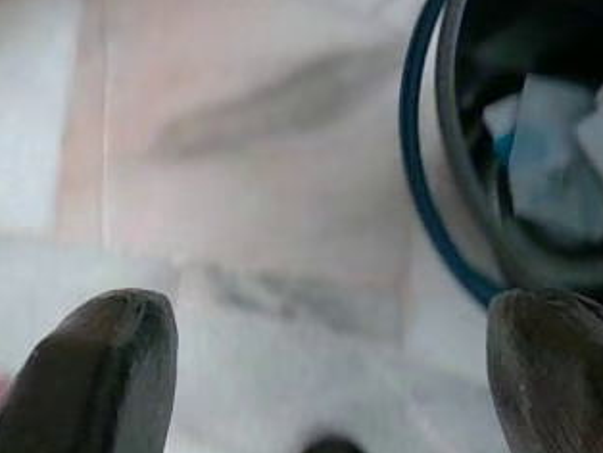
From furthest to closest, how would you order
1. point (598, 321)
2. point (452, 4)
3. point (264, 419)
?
point (264, 419), point (452, 4), point (598, 321)

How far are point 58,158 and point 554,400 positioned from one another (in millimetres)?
670

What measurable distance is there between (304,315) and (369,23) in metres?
0.267

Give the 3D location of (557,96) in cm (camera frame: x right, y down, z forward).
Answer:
(21.0, -10.6, 65.3)

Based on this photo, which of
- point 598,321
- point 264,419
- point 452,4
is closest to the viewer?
point 598,321

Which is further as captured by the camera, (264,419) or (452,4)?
(264,419)

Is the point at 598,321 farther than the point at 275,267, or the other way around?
the point at 275,267

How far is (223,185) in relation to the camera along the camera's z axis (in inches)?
26.94

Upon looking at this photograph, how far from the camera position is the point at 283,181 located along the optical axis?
68.1 centimetres

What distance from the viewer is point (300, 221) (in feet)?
2.208

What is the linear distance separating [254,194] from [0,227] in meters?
0.231

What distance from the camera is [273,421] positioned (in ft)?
2.097

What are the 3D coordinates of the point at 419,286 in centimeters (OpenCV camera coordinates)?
(9.7, 5.1, 65.2)

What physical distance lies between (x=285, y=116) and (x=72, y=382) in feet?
2.074

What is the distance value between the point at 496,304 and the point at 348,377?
55.1cm

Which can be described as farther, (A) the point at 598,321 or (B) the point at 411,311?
(B) the point at 411,311

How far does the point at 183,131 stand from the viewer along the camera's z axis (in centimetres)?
69.6

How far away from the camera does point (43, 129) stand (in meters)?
0.704

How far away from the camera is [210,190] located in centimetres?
68.4

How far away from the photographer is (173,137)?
69.6cm

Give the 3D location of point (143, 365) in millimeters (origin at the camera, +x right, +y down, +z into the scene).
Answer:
(-16, 14, 78)

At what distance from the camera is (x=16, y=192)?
69.6cm

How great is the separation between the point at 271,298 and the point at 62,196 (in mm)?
211
